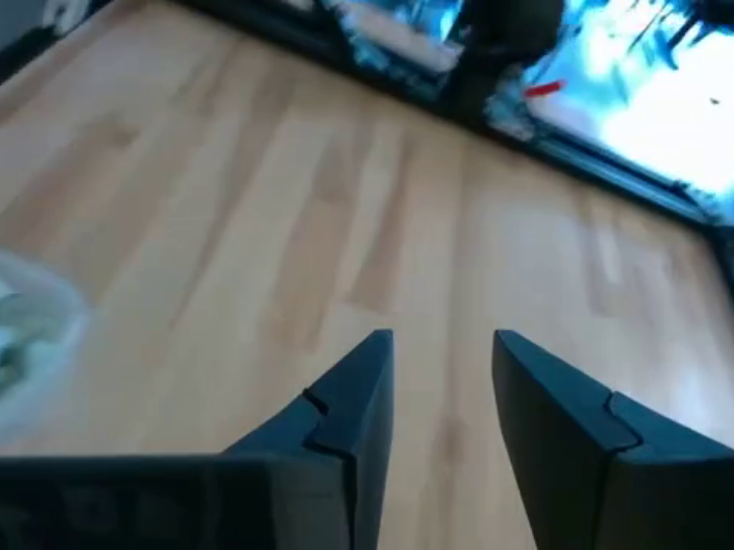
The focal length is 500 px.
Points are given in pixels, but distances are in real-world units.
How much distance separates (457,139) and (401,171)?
11.0 cm

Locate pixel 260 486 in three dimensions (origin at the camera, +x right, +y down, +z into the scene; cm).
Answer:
(-0.8, 1.5, 3.7)

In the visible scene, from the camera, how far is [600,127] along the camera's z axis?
0.672 m

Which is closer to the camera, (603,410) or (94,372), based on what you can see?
(603,410)

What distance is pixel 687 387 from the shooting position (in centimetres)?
43.8

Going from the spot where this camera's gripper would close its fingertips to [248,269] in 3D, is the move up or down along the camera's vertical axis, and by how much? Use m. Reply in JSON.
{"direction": "up", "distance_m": 0.022}

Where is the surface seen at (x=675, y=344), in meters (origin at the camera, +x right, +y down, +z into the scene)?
(0.304, 0.069, 0.468)

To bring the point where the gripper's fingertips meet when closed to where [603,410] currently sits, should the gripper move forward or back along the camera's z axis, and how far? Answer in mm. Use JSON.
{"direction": "back", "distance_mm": 41}

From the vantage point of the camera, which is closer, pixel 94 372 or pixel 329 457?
pixel 329 457

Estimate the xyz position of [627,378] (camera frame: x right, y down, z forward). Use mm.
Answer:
(229, 90, 420)

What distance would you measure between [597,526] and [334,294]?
31.8 cm

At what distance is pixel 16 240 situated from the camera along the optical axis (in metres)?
0.320

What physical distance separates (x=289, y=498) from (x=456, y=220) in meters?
0.443

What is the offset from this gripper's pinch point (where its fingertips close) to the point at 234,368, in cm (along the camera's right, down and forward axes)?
(-10.0, 3.9, 20.8)

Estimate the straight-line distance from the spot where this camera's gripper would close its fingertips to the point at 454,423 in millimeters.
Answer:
251

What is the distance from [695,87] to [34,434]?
4305mm

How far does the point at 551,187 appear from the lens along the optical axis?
561 millimetres

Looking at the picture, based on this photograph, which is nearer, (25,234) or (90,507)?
(90,507)

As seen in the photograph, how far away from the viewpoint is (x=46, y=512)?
1.53 inches

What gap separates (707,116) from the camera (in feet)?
10.803

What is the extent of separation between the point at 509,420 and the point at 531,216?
1.496 feet

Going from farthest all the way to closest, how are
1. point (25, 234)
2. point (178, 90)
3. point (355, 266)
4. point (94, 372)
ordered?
point (178, 90)
point (355, 266)
point (25, 234)
point (94, 372)

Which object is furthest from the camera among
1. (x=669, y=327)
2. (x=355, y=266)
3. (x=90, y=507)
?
(x=669, y=327)

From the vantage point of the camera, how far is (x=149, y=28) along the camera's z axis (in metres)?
0.488

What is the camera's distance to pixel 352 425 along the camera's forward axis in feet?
0.218

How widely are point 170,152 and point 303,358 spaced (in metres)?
0.200

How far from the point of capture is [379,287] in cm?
39.0
